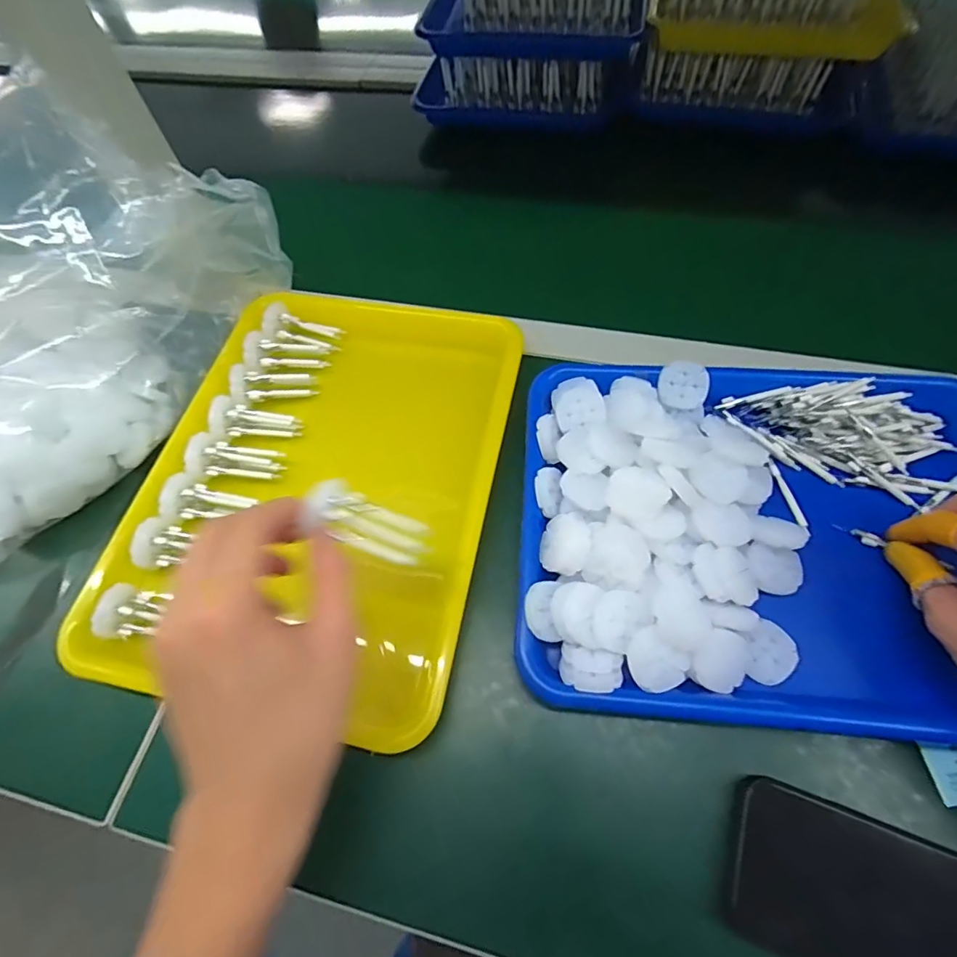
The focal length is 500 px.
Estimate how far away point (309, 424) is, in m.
0.353
